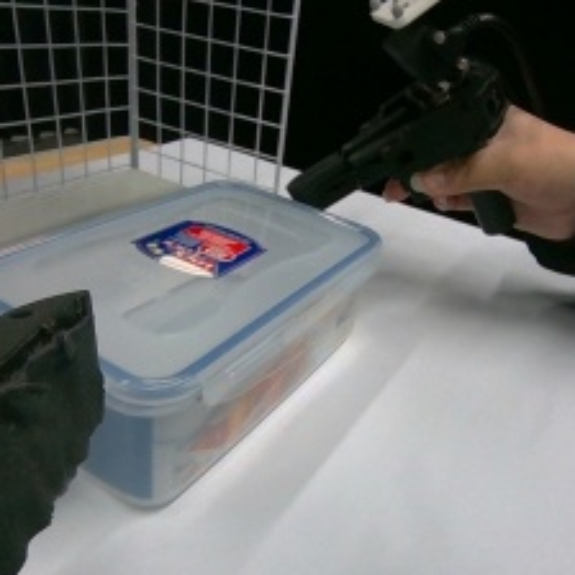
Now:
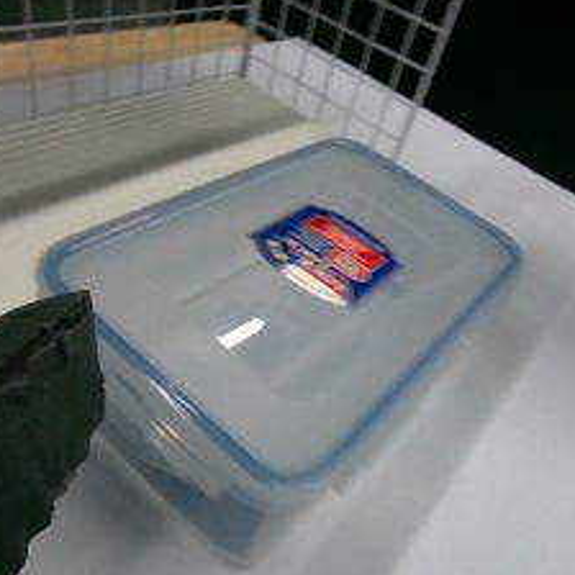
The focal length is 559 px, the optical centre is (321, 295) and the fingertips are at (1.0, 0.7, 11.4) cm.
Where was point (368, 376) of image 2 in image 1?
[232, 317]
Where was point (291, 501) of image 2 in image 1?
[168, 404]
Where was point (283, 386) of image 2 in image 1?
[157, 328]
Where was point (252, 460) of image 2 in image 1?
[126, 374]
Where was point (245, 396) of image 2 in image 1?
[123, 337]
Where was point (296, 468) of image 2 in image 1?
[166, 374]
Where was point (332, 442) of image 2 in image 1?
[199, 357]
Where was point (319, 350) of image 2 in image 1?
[190, 305]
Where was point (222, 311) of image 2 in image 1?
[105, 288]
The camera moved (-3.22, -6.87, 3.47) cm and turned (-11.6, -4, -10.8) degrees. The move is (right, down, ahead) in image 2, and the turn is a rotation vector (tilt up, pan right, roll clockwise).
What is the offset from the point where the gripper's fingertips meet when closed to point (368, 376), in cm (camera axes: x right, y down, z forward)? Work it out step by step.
Same point in image 1: (232, 317)
Lens distortion: small
Corrected for the turn = (232, 317) rotated by (11.6, 4, 10.8) degrees = (279, 190)
Disparity in y = 190 − 376 = -186 px
Pixels from centre = 190 − 295 = -105 px
Depth = (focal length × move down − pixels from centre × move ahead) ÷ disparity = (559 × (-6.87) − (-105) × 3.47) ÷ (-186) = (-3840.33 − (-364.35)) ÷ (-186) = -3475.98 ÷ (-186) = 18.7 cm
Right of the camera = (x − centre x) × depth ÷ focal length = (368 − 321) × 18.7 ÷ 559 = 1.6 cm
Down from the camera = (y − centre y) × depth ÷ focal length = (376 − 295) × 18.7 ÷ 559 = 2.7 cm
Offset = (right, down, depth) − fingertips = (1.6, 2.7, 18.7) − (1.0, 0.7, 11.4) = (0.6, 2.0, 7.3) cm
Between the fingers? no
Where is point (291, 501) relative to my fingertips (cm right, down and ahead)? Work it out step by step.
Same point in image 1: (168, 404)
Lens distortion: small
Corrected for the turn = (168, 404) rotated by (11.6, 4, 10.8) degrees = (204, 263)
Disparity in y = 263 − 501 = -238 px
Pixels from centre = 263 − 295 = -32 px
Depth = (focal length × move down − pixels from centre × move ahead) ÷ disparity = (559 × (-6.87) − (-32) × 3.47) ÷ (-238) = (-3840.33 − (-111.04)) ÷ (-238) = -3729.29 ÷ (-238) = 15.7 cm
Right of the camera = (x − centre x) × depth ÷ focal length = (291 − 321) × 15.7 ÷ 559 = -0.8 cm
Down from the camera = (y − centre y) × depth ÷ focal length = (501 − 295) × 15.7 ÷ 559 = 5.8 cm
Offset = (right, down, depth) − fingertips = (-0.8, 5.8, 15.7) − (1.0, 0.7, 11.4) = (-1.8, 5.1, 4.3) cm
Between the fingers? no
